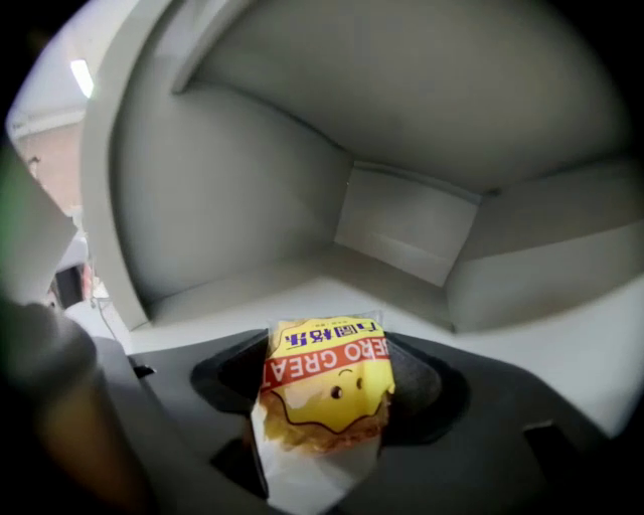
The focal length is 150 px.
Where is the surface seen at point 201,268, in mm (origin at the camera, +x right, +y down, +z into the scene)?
(-142, 11, 147)

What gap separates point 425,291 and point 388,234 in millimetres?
151

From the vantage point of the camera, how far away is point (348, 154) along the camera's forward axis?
0.297 meters

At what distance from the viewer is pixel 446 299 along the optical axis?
242 millimetres

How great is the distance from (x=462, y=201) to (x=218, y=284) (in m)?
0.441

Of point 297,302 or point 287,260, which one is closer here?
point 297,302

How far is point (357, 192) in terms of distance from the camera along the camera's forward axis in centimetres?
35.1

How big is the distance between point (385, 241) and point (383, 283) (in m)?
0.130

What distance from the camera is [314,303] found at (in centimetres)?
18.1

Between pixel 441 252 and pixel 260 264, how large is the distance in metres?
0.359

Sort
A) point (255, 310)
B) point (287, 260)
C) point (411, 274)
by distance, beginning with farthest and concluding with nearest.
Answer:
point (411, 274)
point (287, 260)
point (255, 310)

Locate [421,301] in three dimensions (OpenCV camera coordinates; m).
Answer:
(0.162, 0.072, 0.227)

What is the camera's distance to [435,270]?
0.980 ft

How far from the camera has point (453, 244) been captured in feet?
0.872

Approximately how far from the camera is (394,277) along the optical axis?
0.973ft

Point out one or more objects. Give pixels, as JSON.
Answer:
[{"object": "yellow snack packet", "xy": [327, 387]}]

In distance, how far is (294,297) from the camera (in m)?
0.183
